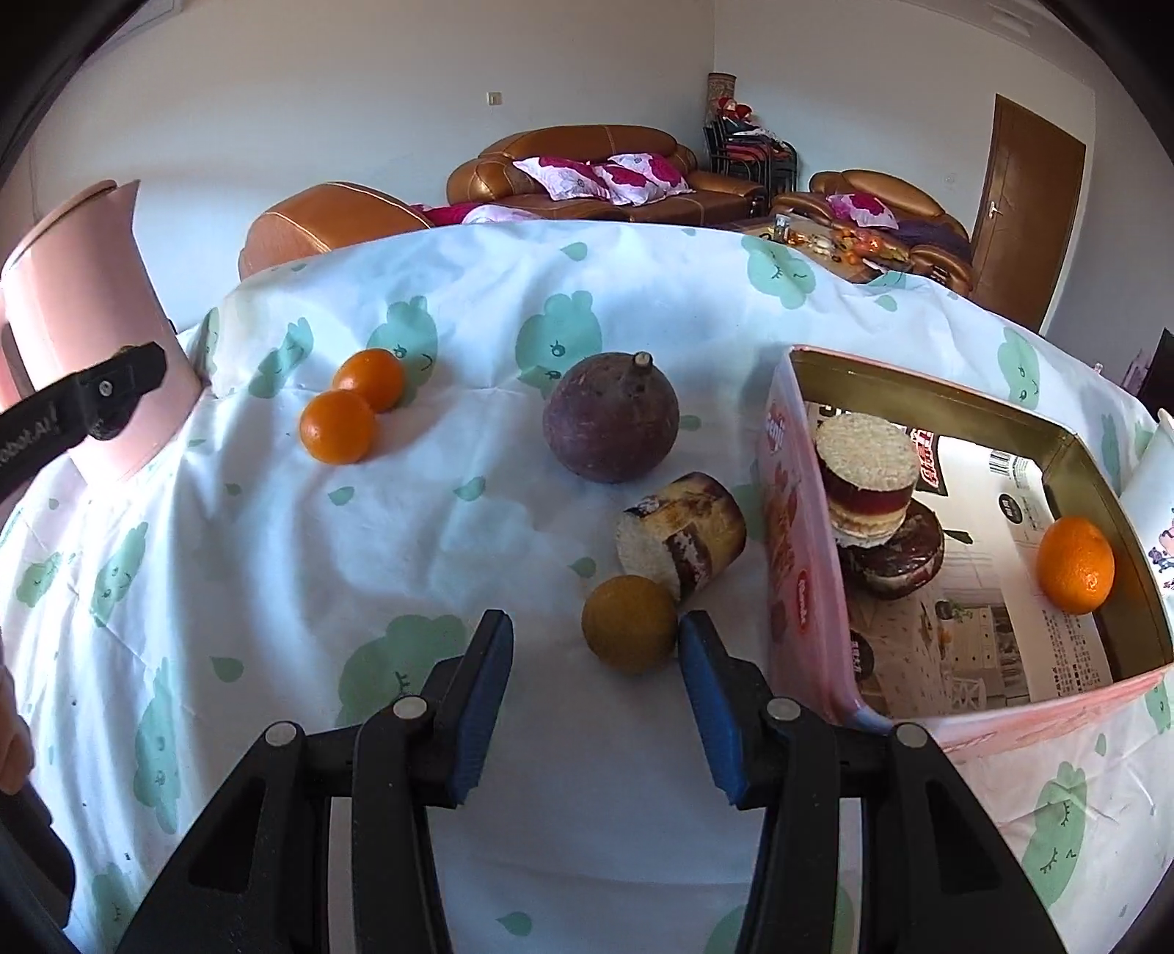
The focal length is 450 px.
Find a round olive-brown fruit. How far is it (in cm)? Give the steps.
Pixel: (629, 614)
Edge pixels: (629, 575), (629, 674)
Span in pixels = 674 − 575 = 99 px
Actual span ≈ 2.7 cm
Distance from the camera = focal length × actual span ÷ span in pixels = 450 × 2.7 ÷ 99 = 12.3 cm
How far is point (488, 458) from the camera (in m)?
0.178
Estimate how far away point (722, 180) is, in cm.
258.4
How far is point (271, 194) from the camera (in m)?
1.277
